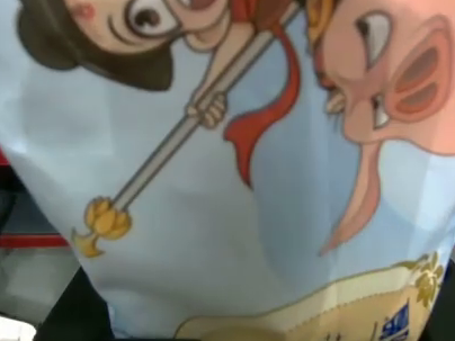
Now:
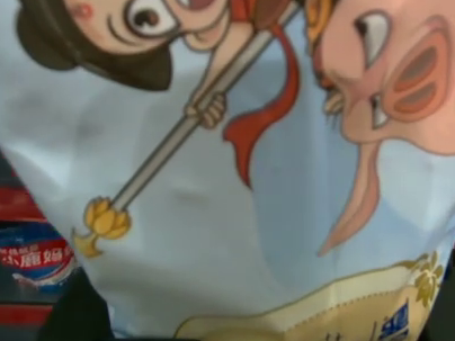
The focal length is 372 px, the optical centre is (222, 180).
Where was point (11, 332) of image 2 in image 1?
out of view
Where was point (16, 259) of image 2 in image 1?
out of view
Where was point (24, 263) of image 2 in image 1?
out of view
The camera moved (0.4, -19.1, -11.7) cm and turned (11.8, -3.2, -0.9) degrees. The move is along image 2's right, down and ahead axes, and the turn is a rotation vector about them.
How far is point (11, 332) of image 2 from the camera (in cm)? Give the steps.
In image 1: out of view, so can't triangulate
Depth by eye ≈ 101.9 cm
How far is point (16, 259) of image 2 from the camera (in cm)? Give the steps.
In image 1: out of view, so can't triangulate
Depth by eye ≈ 67.3 cm
